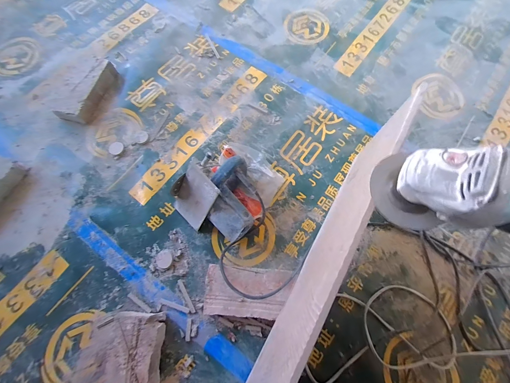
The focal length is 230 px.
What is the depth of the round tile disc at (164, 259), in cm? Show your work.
Edge pixels: (164, 249), (164, 269)
Actual size: about 5.0 cm
Size in pixels = 269 - 249 = 20 px
Depth = focal length * actual size / size in pixels = 230 * 5.0 / 20 = 57.5 cm
